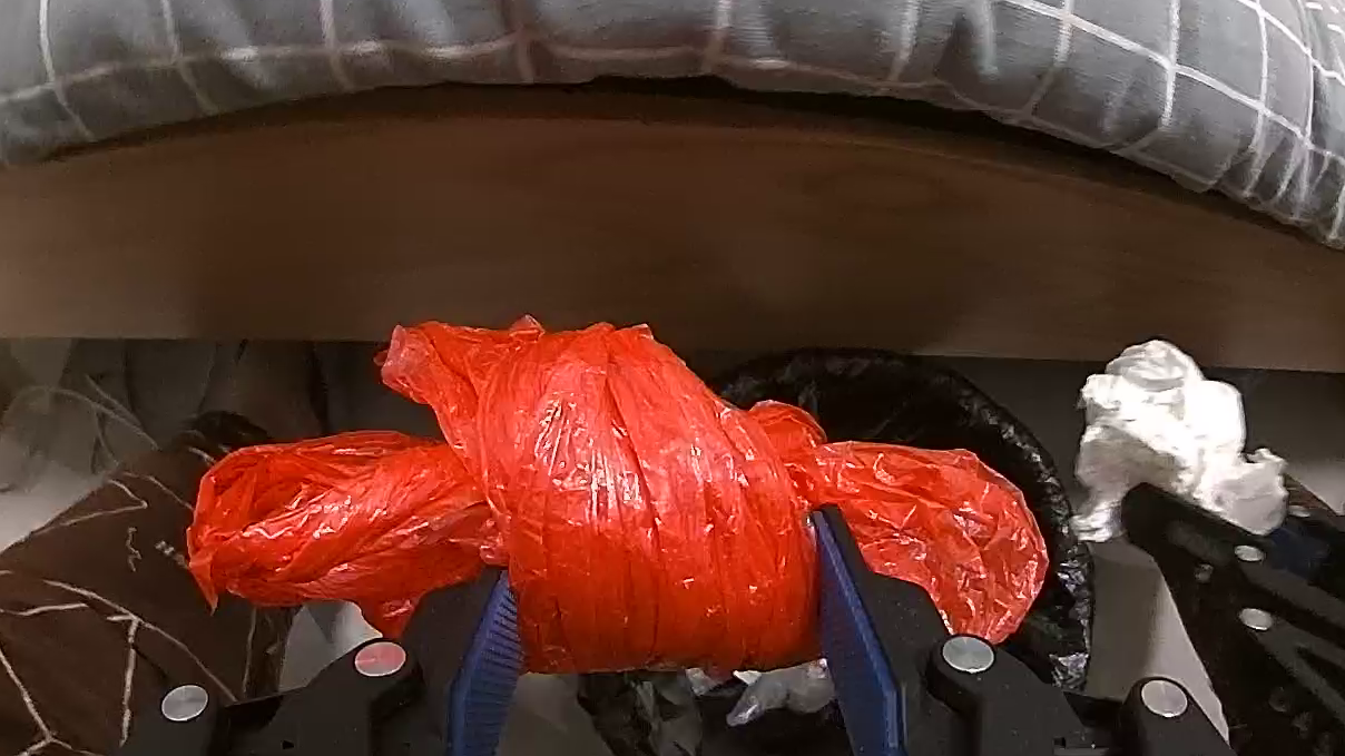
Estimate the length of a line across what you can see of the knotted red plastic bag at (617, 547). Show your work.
True size ≈ 5.5 cm
Edge pixels: (610, 670), (632, 329)
Size in pixels = √((632 − 610)² + (670 − 329)²) = 342 px
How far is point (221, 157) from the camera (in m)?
0.193
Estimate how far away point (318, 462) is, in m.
0.099
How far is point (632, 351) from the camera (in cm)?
11.0
